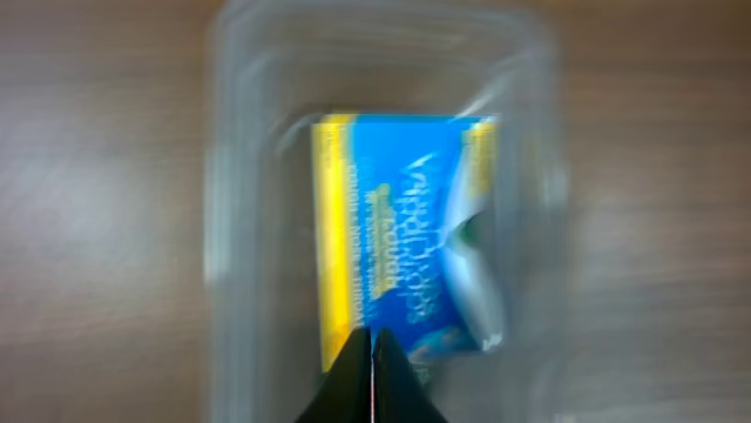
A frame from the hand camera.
### Do we move right or left to line up with the container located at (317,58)?
left

### Does the TCP fall short of the container after 0.1 metres along its heading? Reply YES or NO.
YES

